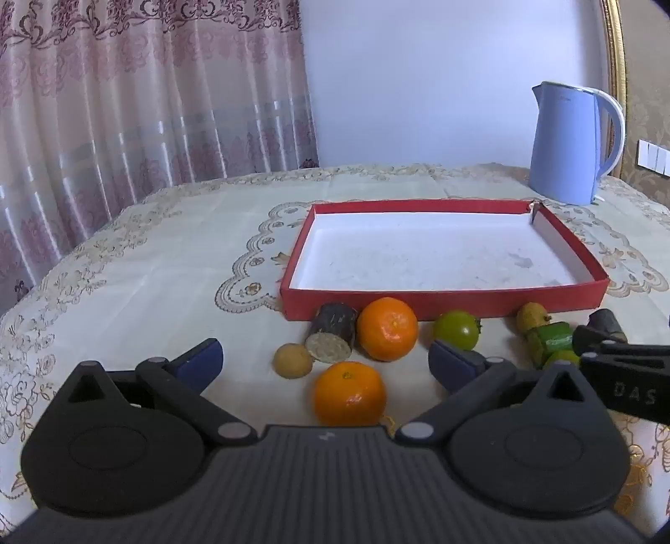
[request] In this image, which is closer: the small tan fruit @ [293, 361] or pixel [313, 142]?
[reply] The small tan fruit @ [293, 361]
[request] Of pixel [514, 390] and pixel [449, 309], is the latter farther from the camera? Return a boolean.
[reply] True
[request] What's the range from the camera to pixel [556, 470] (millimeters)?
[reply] 37 mm
